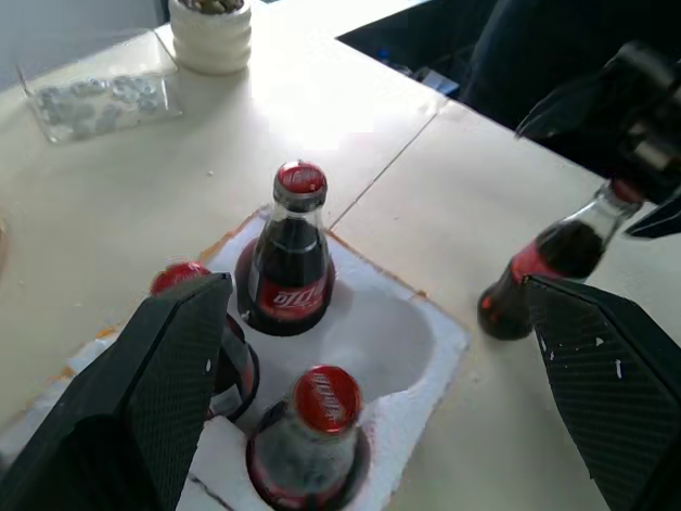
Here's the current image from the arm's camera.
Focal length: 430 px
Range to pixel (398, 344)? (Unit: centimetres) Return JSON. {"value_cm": 28.1}
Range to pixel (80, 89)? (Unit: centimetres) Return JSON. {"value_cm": 45.1}
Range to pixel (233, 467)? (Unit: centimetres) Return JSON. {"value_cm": 21.6}
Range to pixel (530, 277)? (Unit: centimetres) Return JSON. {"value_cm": 10.2}
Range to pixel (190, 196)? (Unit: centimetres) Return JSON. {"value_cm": 43.5}
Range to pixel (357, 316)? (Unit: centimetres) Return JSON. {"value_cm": 29.3}
